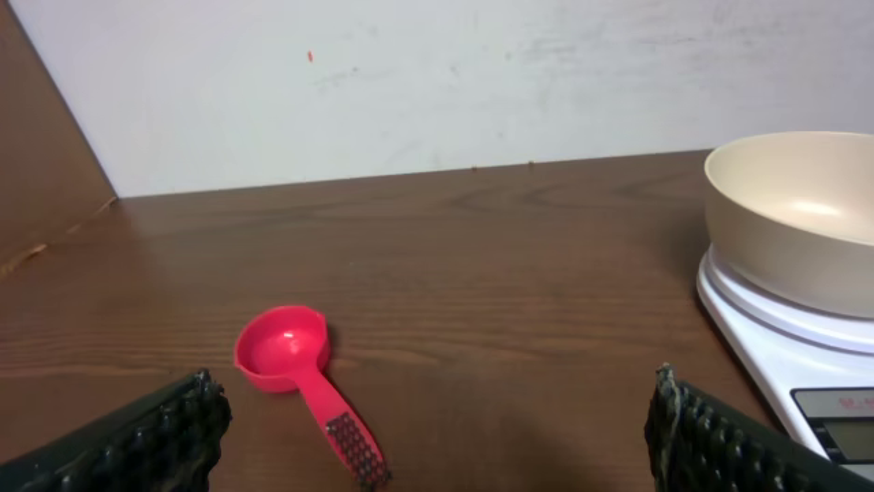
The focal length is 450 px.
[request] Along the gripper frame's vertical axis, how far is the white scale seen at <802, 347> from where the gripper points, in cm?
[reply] Move 10.1 cm down.
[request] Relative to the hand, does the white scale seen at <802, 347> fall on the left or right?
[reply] I'm going with right.
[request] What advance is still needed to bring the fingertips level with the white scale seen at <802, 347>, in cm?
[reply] 14.3 cm along the approach axis.
